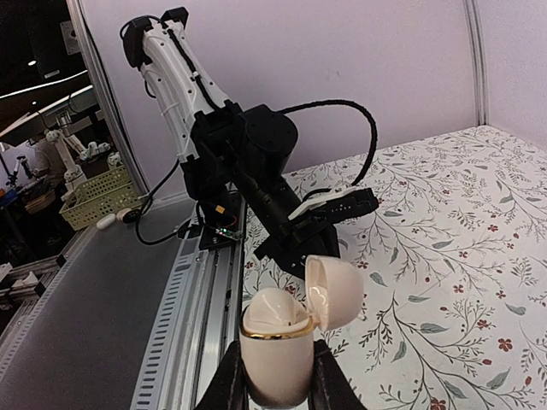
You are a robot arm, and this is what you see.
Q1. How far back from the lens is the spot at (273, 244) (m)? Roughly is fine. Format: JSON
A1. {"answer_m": 0.33}

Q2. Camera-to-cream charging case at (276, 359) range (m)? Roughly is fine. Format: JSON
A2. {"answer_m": 0.07}

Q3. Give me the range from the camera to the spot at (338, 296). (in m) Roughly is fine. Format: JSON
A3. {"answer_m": 0.08}

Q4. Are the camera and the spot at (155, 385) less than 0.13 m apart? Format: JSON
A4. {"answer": false}

